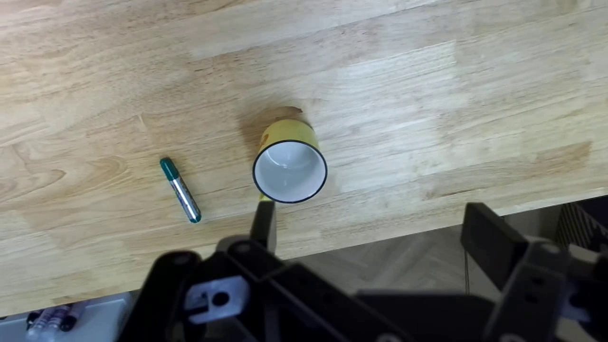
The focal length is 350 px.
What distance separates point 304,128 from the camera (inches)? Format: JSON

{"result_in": 18.8}

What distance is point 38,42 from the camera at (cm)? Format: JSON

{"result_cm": 43.3}

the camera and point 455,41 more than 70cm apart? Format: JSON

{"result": false}

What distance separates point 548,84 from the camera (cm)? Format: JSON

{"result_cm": 49.8}

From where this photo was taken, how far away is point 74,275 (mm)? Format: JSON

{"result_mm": 637}

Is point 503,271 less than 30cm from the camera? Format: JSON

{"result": true}

